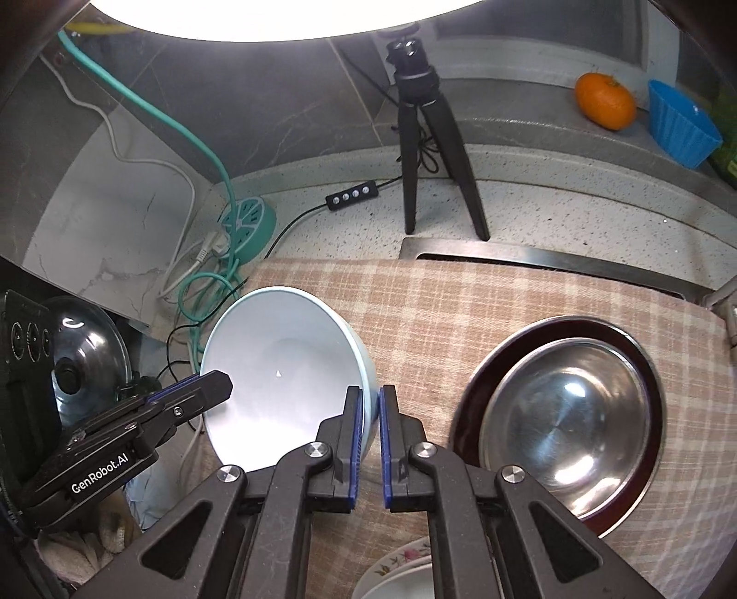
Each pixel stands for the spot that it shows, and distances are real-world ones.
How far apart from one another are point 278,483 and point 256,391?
0.107m

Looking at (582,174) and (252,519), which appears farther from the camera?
(582,174)

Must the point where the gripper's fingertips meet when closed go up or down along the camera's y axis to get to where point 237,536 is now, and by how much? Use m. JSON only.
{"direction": "down", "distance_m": 0.019}

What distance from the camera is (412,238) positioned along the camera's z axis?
0.308m

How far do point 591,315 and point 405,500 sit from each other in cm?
22.5

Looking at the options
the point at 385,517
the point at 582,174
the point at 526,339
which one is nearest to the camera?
the point at 526,339

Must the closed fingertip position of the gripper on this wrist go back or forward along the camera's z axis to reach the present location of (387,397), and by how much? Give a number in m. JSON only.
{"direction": "back", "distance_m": 0.020}

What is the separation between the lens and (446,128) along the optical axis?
17.5 centimetres

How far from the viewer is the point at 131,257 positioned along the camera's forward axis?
33.4 cm

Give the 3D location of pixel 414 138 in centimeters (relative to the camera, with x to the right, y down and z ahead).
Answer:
(3.6, -14.6, 19.4)

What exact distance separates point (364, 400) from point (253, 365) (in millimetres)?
85

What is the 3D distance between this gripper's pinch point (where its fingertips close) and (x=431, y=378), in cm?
10.7

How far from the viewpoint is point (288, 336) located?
157 millimetres

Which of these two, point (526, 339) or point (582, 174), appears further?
point (582, 174)

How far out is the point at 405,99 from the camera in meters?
0.161

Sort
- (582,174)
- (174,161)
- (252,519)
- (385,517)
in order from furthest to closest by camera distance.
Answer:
1. (174,161)
2. (582,174)
3. (385,517)
4. (252,519)

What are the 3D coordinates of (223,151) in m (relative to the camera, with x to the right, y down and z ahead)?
(-0.238, -0.272, 0.358)

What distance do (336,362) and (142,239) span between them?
43.9 centimetres

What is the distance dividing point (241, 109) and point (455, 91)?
10.89 inches

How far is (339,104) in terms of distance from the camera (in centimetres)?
25.5

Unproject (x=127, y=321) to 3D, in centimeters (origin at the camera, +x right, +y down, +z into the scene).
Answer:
(-49.7, 0.4, 42.8)

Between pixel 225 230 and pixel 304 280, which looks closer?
pixel 304 280

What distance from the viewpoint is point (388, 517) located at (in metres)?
0.198

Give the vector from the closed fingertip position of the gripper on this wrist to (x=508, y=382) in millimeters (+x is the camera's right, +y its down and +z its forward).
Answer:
(75, -2, 11)

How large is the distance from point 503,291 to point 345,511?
8.47 inches

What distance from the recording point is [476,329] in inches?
8.81

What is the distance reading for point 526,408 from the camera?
153 millimetres
